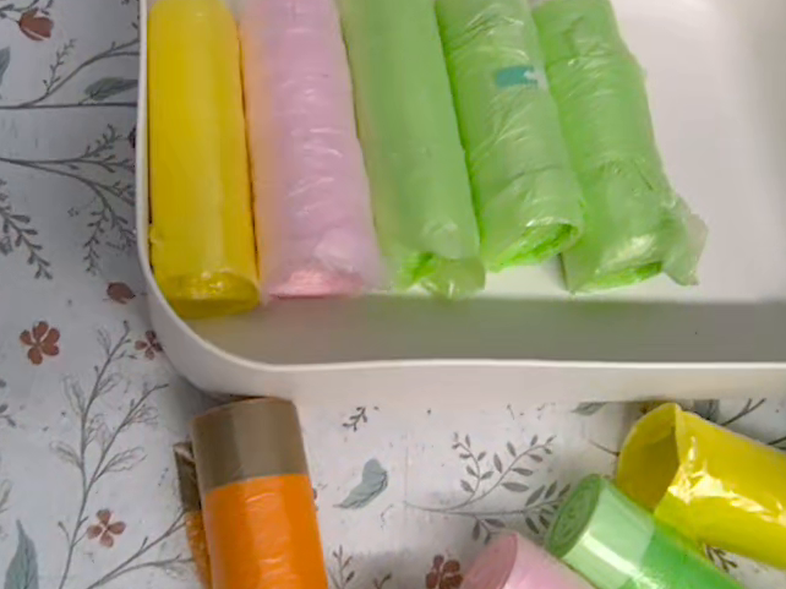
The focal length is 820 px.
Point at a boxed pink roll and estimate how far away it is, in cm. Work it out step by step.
Pixel: (311, 192)
Endpoints: (250, 146), (356, 135)
Apparent size = sqrt((356 - 250)^2 + (146 - 135)^2) = 107 px
True size: about 4.6 cm
Depth = focal length * true size / apparent size = 820 * 4.6 / 107 = 35.3 cm
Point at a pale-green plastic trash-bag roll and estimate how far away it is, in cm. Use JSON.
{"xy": [645, 238], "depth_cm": 37.2}
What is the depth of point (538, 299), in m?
0.405
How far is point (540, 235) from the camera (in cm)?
38.4
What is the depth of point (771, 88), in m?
0.461
